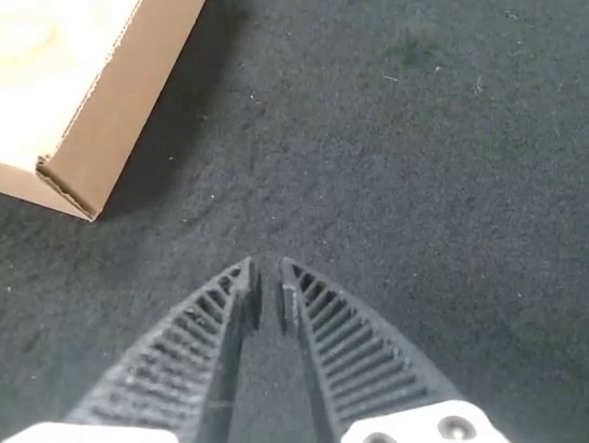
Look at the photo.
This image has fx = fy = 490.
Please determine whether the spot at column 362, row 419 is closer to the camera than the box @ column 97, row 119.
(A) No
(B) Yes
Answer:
(B) Yes
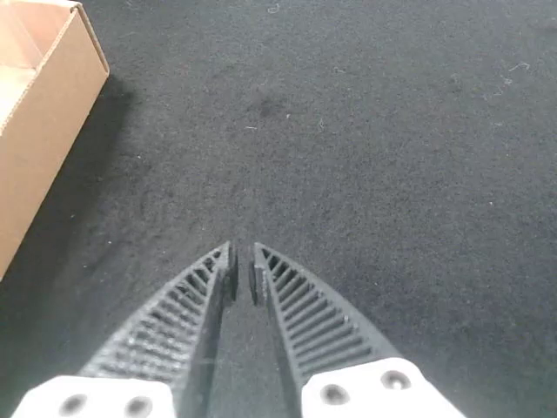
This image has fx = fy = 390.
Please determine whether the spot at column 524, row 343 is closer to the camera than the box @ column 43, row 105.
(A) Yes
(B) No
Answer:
(A) Yes
